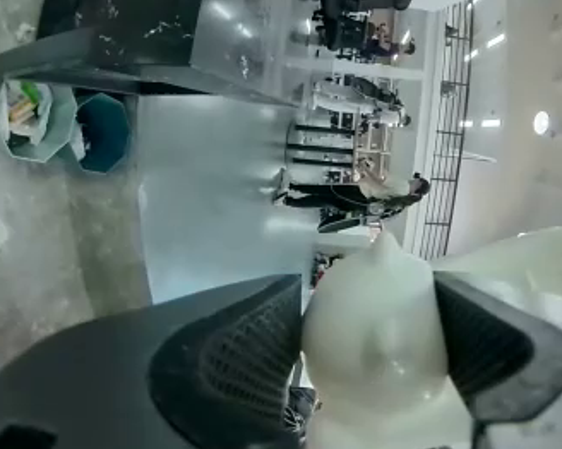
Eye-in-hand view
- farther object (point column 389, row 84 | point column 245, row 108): point column 389, row 84
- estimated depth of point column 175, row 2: 0.20 m
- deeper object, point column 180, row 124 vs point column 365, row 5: point column 365, row 5
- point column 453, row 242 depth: 6.63 m
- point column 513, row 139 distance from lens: 4.89 m
